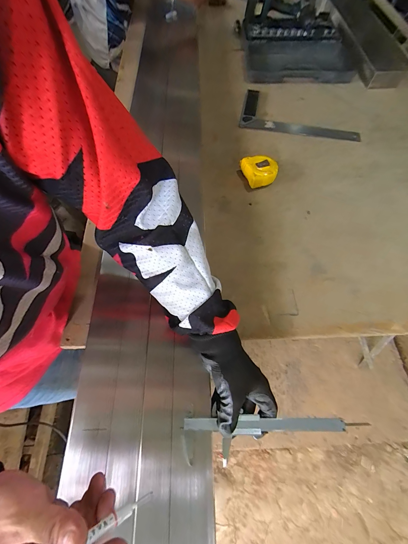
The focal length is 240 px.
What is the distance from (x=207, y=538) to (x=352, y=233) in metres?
0.59

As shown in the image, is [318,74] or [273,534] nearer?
[318,74]

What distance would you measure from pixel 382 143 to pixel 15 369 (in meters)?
1.01

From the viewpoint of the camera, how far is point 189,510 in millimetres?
311

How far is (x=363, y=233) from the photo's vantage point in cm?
54.5

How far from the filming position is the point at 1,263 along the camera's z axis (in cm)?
24.9

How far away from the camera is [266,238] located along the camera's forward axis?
0.54 meters

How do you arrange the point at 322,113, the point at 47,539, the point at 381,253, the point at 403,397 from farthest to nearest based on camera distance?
1. the point at 403,397
2. the point at 322,113
3. the point at 381,253
4. the point at 47,539

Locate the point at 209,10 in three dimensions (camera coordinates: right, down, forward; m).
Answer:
(0.023, -1.126, 1.025)

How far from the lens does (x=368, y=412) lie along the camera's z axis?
3.402 ft

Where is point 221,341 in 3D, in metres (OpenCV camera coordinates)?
(0.024, 0.095, 0.328)

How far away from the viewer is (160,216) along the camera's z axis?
0.949 ft

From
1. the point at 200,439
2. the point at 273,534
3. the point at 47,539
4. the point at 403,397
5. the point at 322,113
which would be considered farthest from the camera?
the point at 403,397

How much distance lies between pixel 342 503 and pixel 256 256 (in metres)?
1.17

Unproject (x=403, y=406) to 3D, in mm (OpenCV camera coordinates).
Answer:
(871, 586, 1066)

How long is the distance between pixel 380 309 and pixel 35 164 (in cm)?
57.7

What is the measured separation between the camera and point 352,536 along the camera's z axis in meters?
0.95

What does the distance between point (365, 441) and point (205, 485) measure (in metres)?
1.05

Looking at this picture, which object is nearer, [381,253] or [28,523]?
[28,523]

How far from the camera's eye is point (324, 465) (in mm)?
1020

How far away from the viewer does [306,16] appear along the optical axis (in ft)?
2.58

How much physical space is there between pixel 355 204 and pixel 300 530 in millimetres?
1243

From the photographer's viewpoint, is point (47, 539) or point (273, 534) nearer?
point (47, 539)
